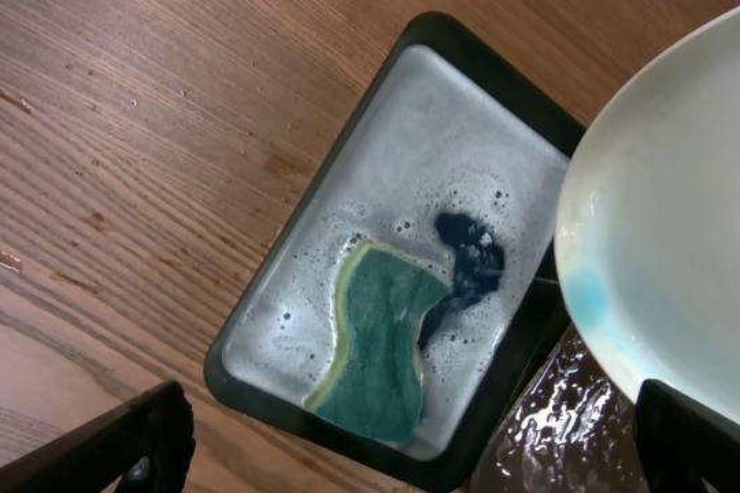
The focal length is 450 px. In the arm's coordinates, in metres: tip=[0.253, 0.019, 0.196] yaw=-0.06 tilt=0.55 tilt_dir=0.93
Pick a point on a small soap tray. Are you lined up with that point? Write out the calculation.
Small soap tray: pixel (269, 295)
Spot straight below the gripper: (310, 296)
Gap right in the image ~ -0.026 m
Gap up in the image ~ 0.002 m
Image right, in the arm's axes = (cos(yaw), sin(yaw)) = (cos(-0.06), sin(-0.06)) = (0.998, -0.060)
Image up, in the arm's axes = (-sin(yaw), cos(yaw)) = (0.060, 0.998)
Move = gap right * image right + gap up * image up = -0.026 * (0.998, -0.060) + 0.002 * (0.060, 0.998) = (-0.026, 0.004) m
Goal = tip + move = (0.253, 0.019) + (-0.026, 0.004) = (0.227, 0.023) m
Distance to move = sqrt((-0.026)**2 + 0.004**2) = 0.026 m
Lined up (within 0.02 m)? 0.026 >= 0.02, so no
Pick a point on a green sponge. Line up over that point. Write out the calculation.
Green sponge: pixel (378, 343)
Spot straight below the gripper: (310, 296)
Gap right in the image ~ 0.042 m
Gap up in the image ~ -0.030 m
Image right, in the arm's axes = (cos(yaw), sin(yaw)) = (cos(-0.06), sin(-0.06)) = (0.998, -0.060)
Image up, in the arm's axes = (-sin(yaw), cos(yaw)) = (0.060, 0.998)
Move = gap right * image right + gap up * image up = 0.042 * (0.998, -0.060) + (-0.030) * (0.060, 0.998) = (0.040, -0.032) m
Goal = tip + move = (0.253, 0.019) + (0.040, -0.032) = (0.293, -0.013) m
Distance to move = sqrt(0.040**2 + (-0.032)**2) = 0.051 m
Lined up before the move (within 0.02 m)? 0.051 >= 0.02, so no
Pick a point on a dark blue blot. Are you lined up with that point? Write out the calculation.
Dark blue blot: pixel (467, 260)
Spot straight below the gripper: (310, 296)
Gap right in the image ~ 0.113 m
Gap up in the image ~ 0.024 m
Image right, in the arm's axes = (cos(yaw), sin(yaw)) = (cos(-0.06), sin(-0.06)) = (0.998, -0.060)
Image up, in the arm's axes = (-sin(yaw), cos(yaw)) = (0.060, 0.998)
Move = gap right * image right + gap up * image up = 0.113 * (0.998, -0.060) + 0.024 * (0.060, 0.998) = (0.114, 0.017) m
Goal = tip + move = (0.253, 0.019) + (0.114, 0.017) = (0.367, 0.036) m
Distance to move = sqrt(0.114**2 + 0.017**2) = 0.115 m
Lined up (within 0.02 m)? 0.115 >= 0.02, so no
